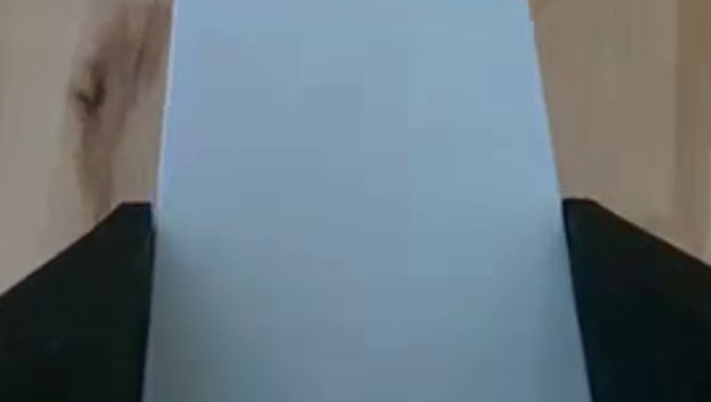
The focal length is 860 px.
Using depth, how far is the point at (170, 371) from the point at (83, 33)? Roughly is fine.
4 inches
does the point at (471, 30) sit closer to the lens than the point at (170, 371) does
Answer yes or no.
no
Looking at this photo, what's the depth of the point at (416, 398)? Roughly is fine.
4 inches
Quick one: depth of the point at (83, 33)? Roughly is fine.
7 inches
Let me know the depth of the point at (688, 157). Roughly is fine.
8 inches
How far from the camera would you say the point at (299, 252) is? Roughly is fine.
4 inches
